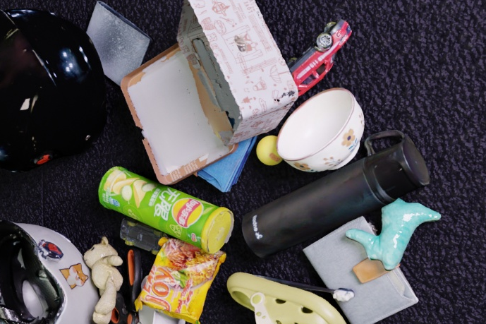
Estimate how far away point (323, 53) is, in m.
0.789
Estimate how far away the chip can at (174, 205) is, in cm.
99.7
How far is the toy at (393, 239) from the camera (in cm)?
79.8
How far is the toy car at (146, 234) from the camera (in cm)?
105.3
